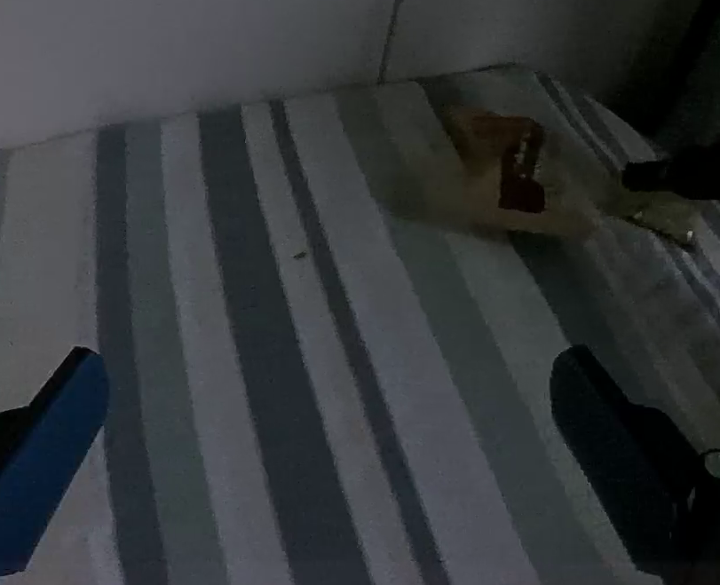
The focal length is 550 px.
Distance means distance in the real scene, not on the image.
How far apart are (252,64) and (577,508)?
11.79 inches

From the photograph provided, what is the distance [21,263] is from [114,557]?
14.6 cm

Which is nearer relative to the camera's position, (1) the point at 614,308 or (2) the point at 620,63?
(1) the point at 614,308

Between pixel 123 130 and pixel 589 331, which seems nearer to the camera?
pixel 589 331

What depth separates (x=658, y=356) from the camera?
0.820 feet

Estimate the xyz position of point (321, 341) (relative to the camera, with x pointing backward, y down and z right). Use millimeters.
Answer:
(-234, 21, -16)

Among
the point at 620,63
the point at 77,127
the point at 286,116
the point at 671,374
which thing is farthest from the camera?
the point at 620,63

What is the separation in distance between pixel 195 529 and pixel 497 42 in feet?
1.263

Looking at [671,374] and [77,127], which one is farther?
[77,127]

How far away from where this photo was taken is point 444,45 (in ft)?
1.203

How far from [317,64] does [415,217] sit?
0.130 meters

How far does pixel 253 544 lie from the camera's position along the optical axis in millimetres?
179

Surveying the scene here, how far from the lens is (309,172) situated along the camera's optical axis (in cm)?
30.0

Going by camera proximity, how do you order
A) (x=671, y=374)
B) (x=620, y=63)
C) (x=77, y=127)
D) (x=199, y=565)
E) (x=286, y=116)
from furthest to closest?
(x=620, y=63) → (x=286, y=116) → (x=77, y=127) → (x=671, y=374) → (x=199, y=565)

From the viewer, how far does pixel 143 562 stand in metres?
0.169

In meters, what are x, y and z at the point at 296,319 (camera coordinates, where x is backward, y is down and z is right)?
(-0.240, 0.012, -0.028)

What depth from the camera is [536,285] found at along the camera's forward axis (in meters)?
0.268

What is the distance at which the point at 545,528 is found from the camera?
0.632 ft

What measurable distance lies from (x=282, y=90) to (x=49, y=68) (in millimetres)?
151

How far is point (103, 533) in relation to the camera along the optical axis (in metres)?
0.173

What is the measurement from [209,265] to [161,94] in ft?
0.414

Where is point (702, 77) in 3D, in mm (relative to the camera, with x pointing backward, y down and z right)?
(-455, -205, 362)

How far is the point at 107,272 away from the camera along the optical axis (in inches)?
9.34
